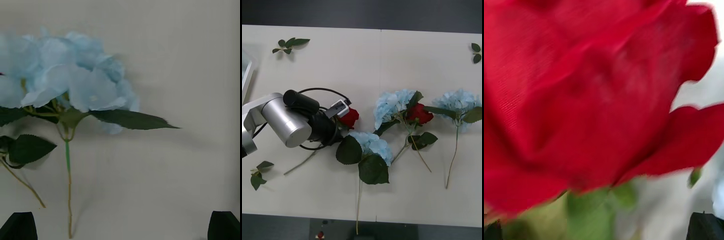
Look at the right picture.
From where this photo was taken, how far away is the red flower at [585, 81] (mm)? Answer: 50 mm
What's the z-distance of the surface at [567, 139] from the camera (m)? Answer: 0.055 m
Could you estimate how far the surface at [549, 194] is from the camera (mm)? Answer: 58 mm
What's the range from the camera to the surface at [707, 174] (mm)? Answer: 119 mm
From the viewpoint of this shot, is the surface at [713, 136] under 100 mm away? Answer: yes
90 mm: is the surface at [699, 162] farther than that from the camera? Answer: no
